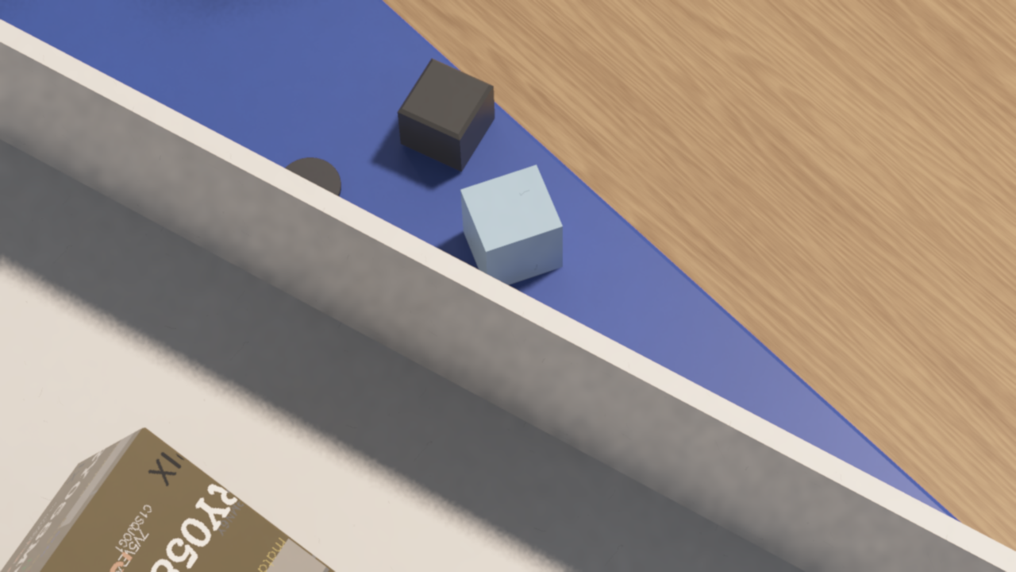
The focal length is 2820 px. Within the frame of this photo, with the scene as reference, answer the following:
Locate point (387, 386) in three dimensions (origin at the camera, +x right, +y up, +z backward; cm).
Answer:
(-3.7, -3.1, -87.4)

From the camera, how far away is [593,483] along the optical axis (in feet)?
2.815

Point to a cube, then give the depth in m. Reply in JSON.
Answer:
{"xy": [446, 114], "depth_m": 0.898}

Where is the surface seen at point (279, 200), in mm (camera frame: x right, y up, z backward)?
(-67, 25, -832)

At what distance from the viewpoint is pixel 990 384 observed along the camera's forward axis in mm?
1910

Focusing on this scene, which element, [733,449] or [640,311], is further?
[640,311]

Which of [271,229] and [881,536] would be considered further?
[271,229]

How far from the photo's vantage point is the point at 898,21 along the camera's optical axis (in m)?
2.044

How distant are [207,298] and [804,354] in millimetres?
1076

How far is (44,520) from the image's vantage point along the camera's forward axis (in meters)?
0.805

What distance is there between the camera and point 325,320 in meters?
0.885

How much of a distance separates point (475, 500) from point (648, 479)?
5.3 centimetres

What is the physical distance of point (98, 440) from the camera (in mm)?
868

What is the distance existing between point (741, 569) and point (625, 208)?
114.1 cm

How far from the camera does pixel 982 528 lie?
6.112ft

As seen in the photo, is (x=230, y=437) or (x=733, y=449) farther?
(x=230, y=437)

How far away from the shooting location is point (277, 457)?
86.4cm

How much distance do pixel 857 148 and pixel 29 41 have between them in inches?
47.72
